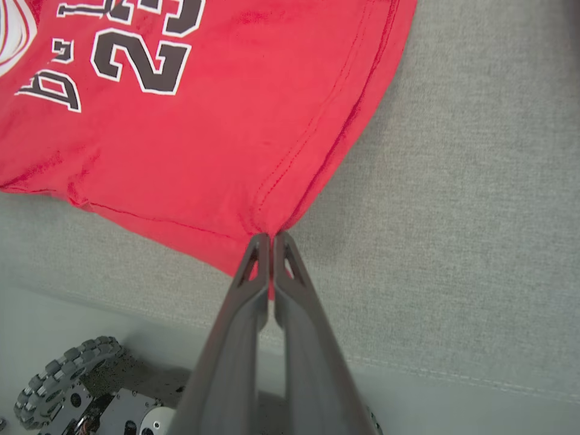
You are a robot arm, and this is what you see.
Q1. please estimate depth for pixel (x=406, y=144)
Reply in plain English.
A1. The camera depth at pixel (x=406, y=144) is 0.207 m.

Q2. Please tell me the depth of the garment located at (x=212, y=132) as seen from the camera. Reply in plain English.
A2. The distance between the lens and the garment located at (x=212, y=132) is 0.209 m.

Q3. Tell me the distance between the camera and pixel (x=381, y=253). Reply in plain English.
A3. In camera coordinates, pixel (x=381, y=253) has a depth of 0.210 m.

Q4. i need the depth for pixel (x=2, y=163)
Reply in plain English.
A4. In camera coordinates, pixel (x=2, y=163) has a depth of 0.207 m.

Q5. am i right that pixel (x=117, y=57) is further from camera than pixel (x=552, y=132)
A5. Yes

Q6. Looking at this photo, what's the depth of pixel (x=206, y=193)? Reply in plain English.
A6. The camera sees pixel (x=206, y=193) at a depth of 0.199 m.

Q7. What distance is pixel (x=354, y=292) from the camera at? Reply in plain English.
A7. The estimated depth of pixel (x=354, y=292) from the camera is 0.216 m.

